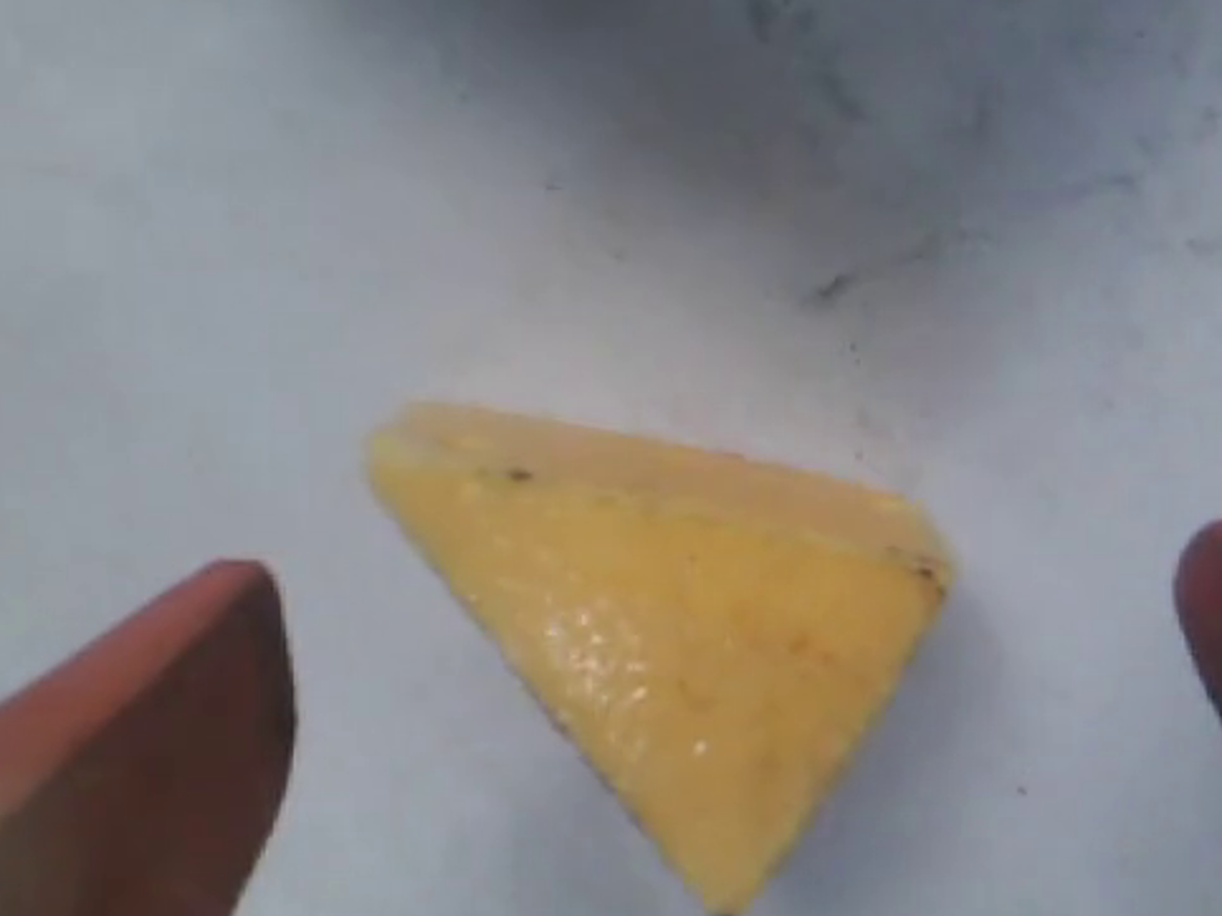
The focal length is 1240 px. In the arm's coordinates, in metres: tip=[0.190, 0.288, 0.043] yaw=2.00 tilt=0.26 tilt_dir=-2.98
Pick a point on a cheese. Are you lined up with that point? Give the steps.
Cheese: pixel (712, 616)
Where the gripper would land: (757, 612)
Error right in the picture ≈ -0.004 m
Error up in the picture ≈ 0.000 m
Picture right, in the arm's axes = (cos(yaw), sin(yaw)) = (cos(2.00), sin(2.00)) = (-0.416, 0.909)
Picture up, in the arm's axes = (-sin(yaw), cos(yaw)) = (-0.909, -0.416)
Move = error right * picture right + error up * picture up = -0.004 * (-0.416, 0.909) + 0.000 * (-0.909, -0.416) = (0.002, -0.004) m
Goal = tip + move = (0.190, 0.288) + (0.002, -0.004) = (0.192, 0.284) m
Distance to move = sqrt(0.002^2 + (-0.004)^2) = 0.004 m
Lined up (within 0.02 m)? 0.004 < 0.02, so yes
